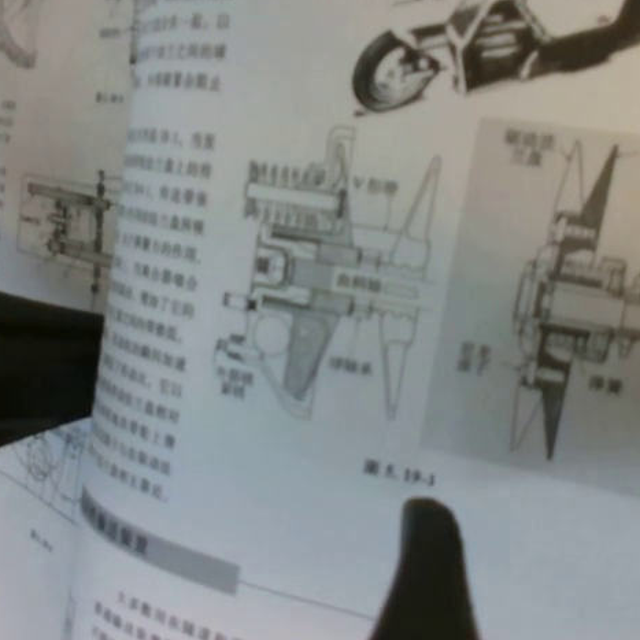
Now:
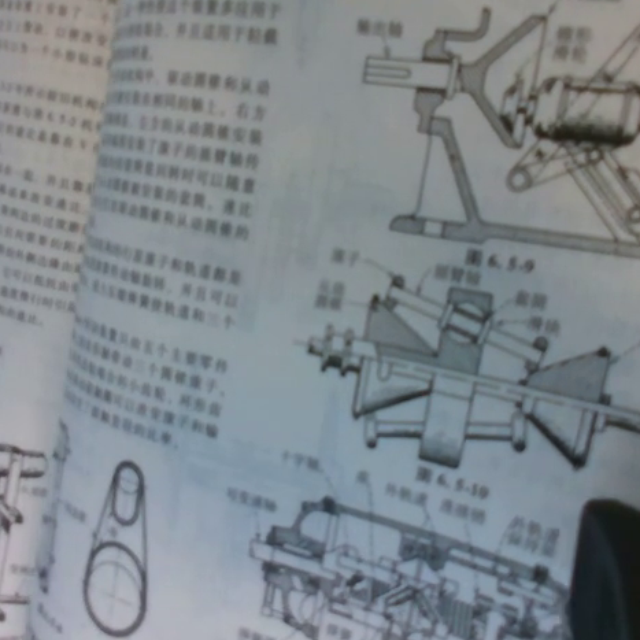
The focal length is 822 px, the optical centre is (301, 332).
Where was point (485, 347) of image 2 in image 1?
moved
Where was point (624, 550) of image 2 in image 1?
on the gripper
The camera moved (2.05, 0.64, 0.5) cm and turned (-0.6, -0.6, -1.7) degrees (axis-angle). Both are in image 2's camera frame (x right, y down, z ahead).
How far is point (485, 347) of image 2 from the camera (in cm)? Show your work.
In image 1: it moved, so can't triangulate
Depth ≈ 13.6 cm
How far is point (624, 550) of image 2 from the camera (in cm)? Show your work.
In image 1: it moves with the camera, so can't triangulate
Depth ≈ 9.9 cm
